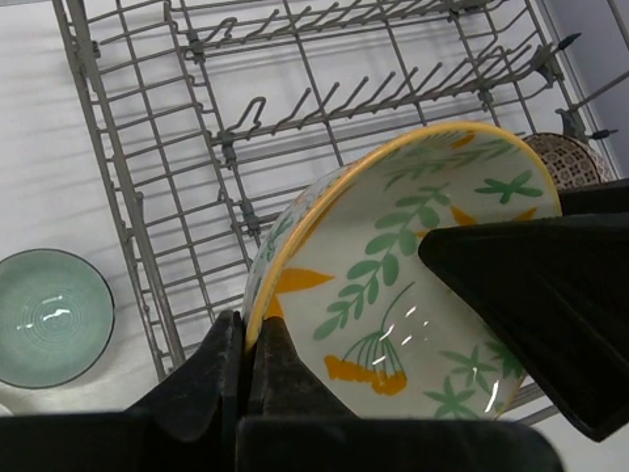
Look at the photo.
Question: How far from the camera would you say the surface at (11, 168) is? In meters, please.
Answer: Approximately 0.466 meters.

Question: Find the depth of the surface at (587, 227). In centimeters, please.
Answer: Approximately 14.6 centimeters.

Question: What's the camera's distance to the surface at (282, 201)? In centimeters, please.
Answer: Approximately 52.0 centimeters.

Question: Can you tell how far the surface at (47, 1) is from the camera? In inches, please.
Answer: Approximately 20.4 inches.

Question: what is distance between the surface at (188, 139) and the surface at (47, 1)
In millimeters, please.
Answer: Approximately 208 millimeters.

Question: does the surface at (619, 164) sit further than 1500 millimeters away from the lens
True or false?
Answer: False.

